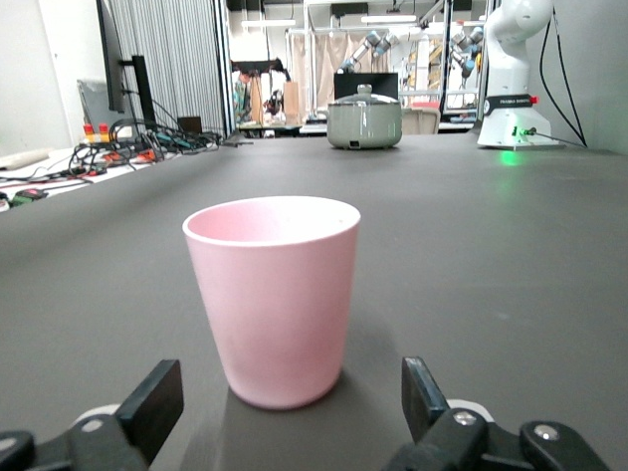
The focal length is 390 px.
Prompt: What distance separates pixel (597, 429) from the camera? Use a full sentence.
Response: Relative to the camera, pixel (597, 429) sits at a depth of 15.0 cm.

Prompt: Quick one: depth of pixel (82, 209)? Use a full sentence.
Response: The z-distance from the camera to pixel (82, 209) is 55.3 cm.

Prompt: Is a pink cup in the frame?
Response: yes

